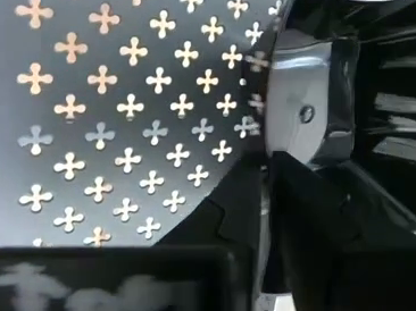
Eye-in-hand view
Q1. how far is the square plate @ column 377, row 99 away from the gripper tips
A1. That's about 2.6 inches.

